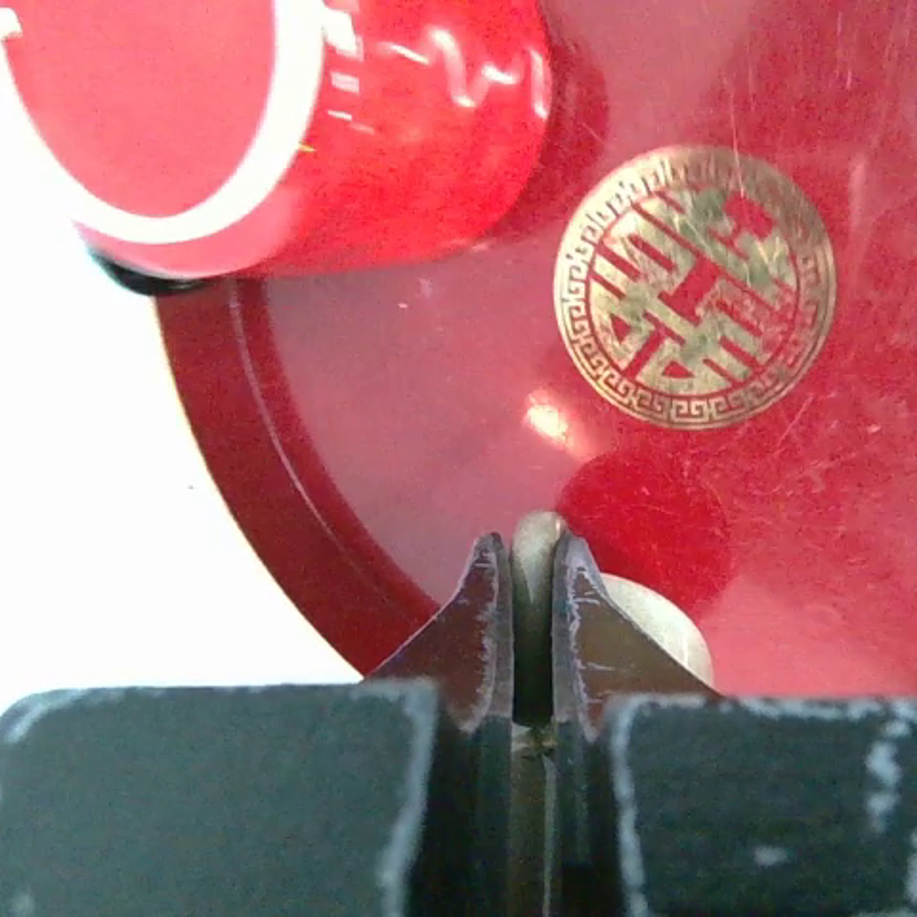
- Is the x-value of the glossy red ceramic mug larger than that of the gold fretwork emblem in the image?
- no
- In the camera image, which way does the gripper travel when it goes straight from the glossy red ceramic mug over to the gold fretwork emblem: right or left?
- right
